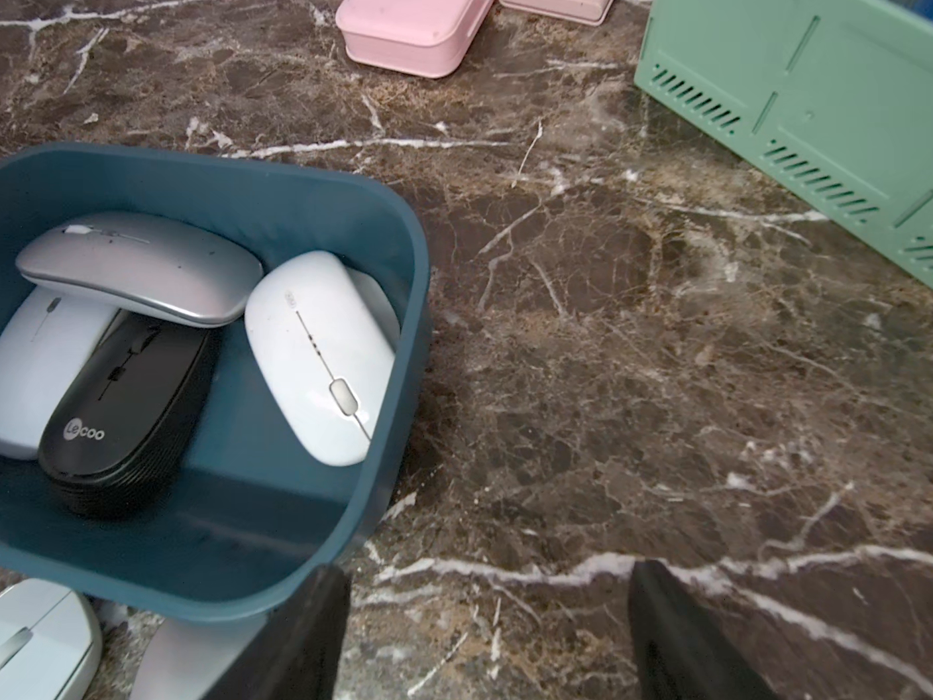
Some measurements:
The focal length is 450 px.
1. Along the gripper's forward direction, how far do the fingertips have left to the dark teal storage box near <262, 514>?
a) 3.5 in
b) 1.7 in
a)
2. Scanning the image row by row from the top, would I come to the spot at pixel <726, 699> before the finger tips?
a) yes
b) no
b)
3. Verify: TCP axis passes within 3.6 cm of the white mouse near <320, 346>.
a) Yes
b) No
b)
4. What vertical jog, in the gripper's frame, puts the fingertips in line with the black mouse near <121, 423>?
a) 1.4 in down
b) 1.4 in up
a)
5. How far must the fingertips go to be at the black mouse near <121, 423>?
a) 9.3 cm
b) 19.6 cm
b)
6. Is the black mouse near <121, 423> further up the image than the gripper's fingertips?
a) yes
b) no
a)
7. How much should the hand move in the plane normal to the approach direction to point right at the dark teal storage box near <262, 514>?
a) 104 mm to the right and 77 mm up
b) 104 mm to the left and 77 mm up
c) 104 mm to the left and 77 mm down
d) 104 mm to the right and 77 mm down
c)
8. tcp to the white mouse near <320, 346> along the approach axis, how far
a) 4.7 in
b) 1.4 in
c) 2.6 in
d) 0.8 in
a)
